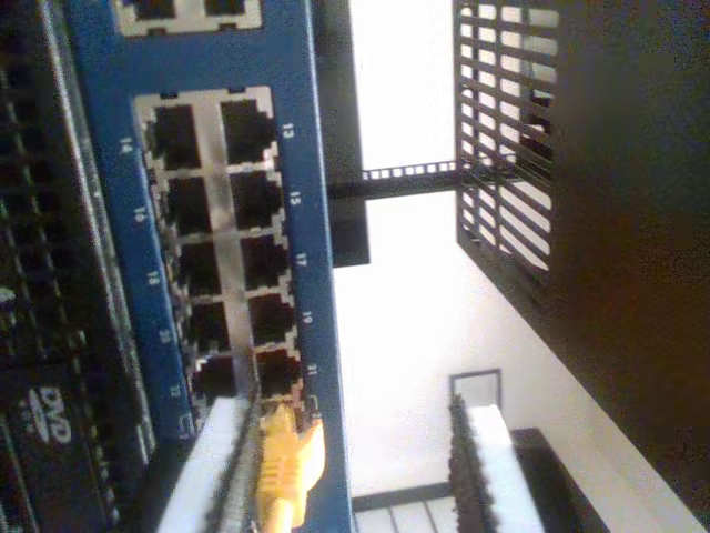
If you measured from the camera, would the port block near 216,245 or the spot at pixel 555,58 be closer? The port block near 216,245.
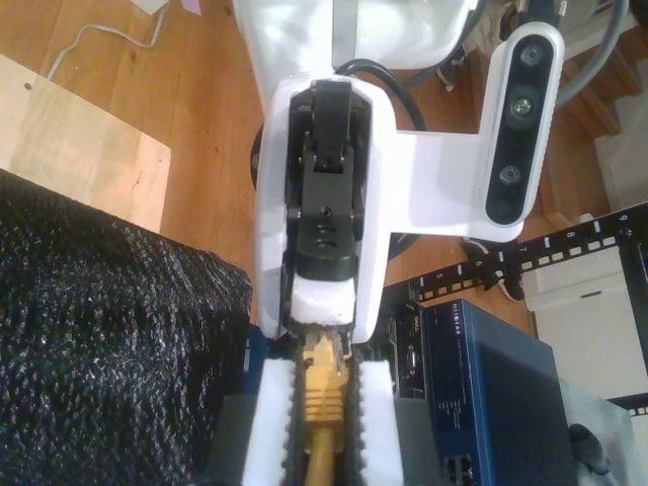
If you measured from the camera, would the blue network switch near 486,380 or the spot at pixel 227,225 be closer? The blue network switch near 486,380.
